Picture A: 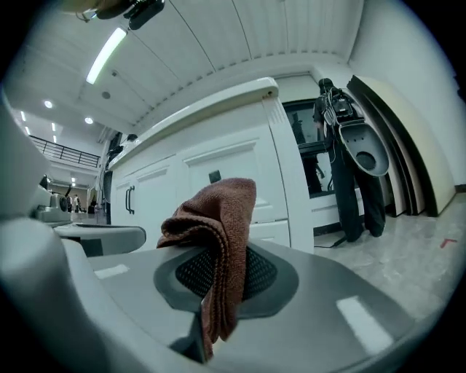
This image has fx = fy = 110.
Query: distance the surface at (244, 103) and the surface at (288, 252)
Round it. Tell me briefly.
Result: It comes to 0.35 meters.
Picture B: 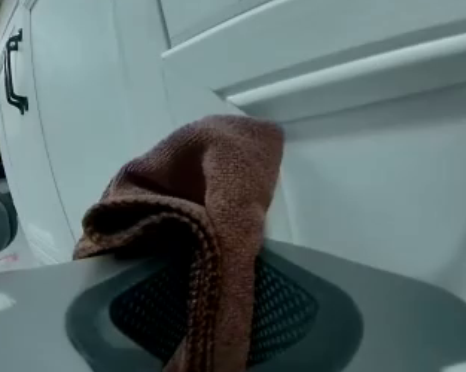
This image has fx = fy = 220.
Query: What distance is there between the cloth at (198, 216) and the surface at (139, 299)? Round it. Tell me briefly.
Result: Roughly 0.03 meters in a straight line.
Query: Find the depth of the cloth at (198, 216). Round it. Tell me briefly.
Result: The cloth at (198, 216) sits about 0.08 meters away.
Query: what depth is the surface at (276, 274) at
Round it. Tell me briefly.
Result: I'd say 0.08 meters.
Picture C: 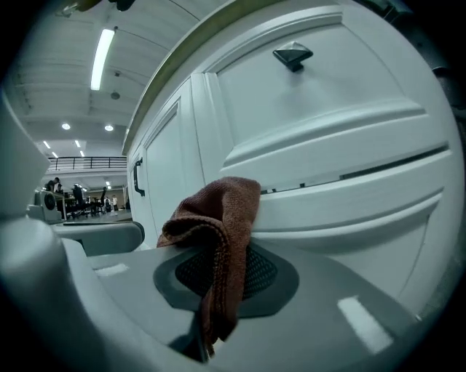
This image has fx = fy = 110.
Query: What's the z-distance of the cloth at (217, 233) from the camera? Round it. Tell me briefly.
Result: Depth: 0.08 meters.
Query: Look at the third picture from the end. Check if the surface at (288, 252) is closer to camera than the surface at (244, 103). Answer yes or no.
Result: Yes.
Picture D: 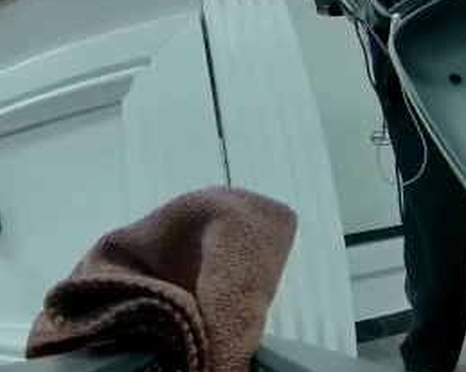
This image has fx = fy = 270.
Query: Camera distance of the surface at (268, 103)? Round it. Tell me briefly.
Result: I'd say 0.14 meters.
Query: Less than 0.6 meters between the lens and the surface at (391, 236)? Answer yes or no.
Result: No.
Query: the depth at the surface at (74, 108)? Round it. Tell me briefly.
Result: Around 0.14 meters.
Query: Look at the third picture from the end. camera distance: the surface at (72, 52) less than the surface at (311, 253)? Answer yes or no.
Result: No.
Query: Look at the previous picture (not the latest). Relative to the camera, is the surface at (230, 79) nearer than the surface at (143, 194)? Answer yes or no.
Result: Yes.
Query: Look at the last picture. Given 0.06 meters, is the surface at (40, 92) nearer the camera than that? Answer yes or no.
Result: No.
